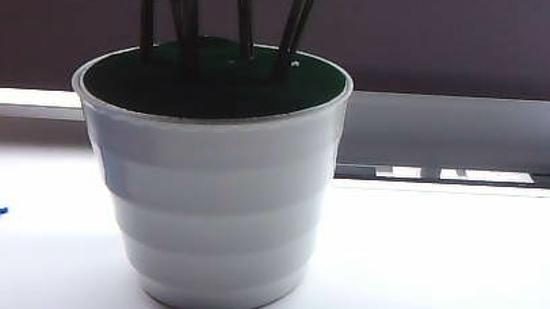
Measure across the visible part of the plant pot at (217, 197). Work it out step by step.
Real size ≈ 12.5 cm
Edge pixels: (105, 179), (327, 184)
Size in the image = √((327 − 105)² + (184 − 179)²) = 222 px
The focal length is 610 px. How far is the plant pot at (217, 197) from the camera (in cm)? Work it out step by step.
Distance from the camera = focal length × real size ÷ size in the image = 610 × 12.5 ÷ 222 = 34.3 cm
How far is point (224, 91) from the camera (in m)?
0.363
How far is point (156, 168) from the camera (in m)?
0.319
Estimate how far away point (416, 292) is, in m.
0.409
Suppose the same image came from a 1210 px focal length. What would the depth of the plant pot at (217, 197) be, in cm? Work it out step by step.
Distance from the camera = focal length × real size ÷ size in the image = 1210 × 12.5 ÷ 222 = 68.1 cm
